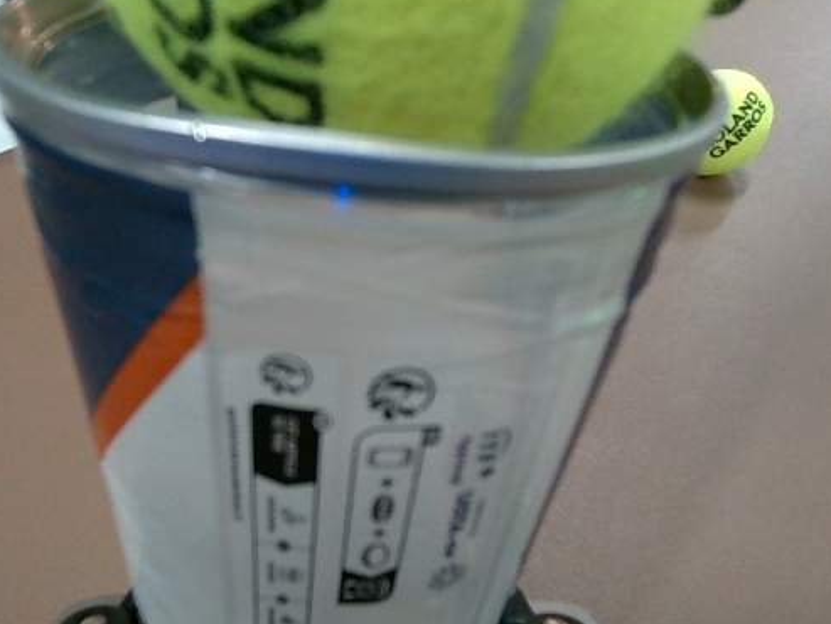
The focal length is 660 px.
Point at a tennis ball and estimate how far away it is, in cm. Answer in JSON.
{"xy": [481, 36], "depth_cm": 5.5}
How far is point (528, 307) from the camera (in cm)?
6.3
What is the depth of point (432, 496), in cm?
7.4
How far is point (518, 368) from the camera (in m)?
0.067
